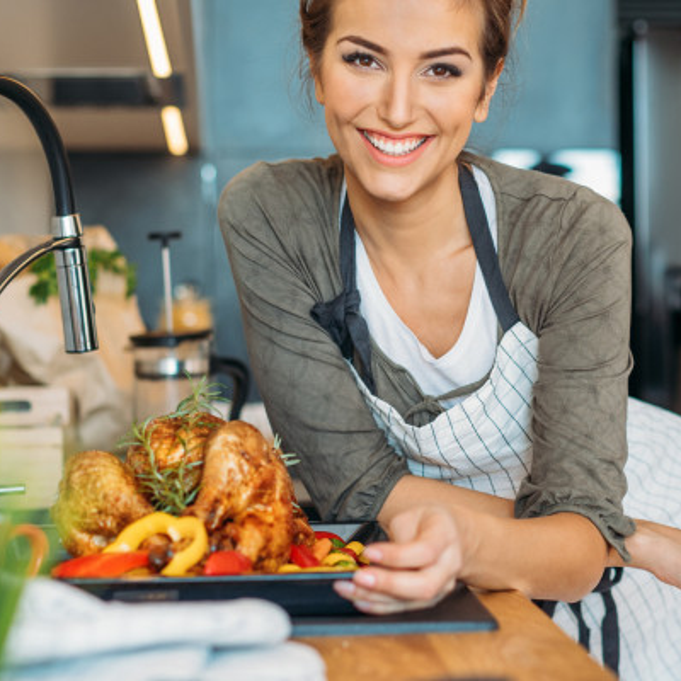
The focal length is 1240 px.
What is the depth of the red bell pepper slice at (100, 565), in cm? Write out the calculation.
Endpoints: (52, 570), (149, 565)
Real size ≈ 6.3 cm
Size in the image = √((149 − 52)² + (570 − 565)²) = 97 px
Depth = focal length × real size / size in the image = 1240 × 6.3 / 97 = 80.5 cm
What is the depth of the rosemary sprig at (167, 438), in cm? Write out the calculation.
Endpoints: (136, 483), (227, 421)
Real size ≈ 7.8 cm
Size in the image = √((227 − 136)² + (483 − 421)²) = 110 px
Depth = focal length × real size / size in the image = 1240 × 7.8 / 110 = 87.9 cm
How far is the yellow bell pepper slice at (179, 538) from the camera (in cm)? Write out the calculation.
Endpoints: (102, 551), (208, 537)
Real size ≈ 7.0 cm
Size in the image = √((208 − 102)² + (551 − 537)²) = 107 px
Depth = focal length × real size / size in the image = 1240 × 7.0 / 107 = 81.1 cm
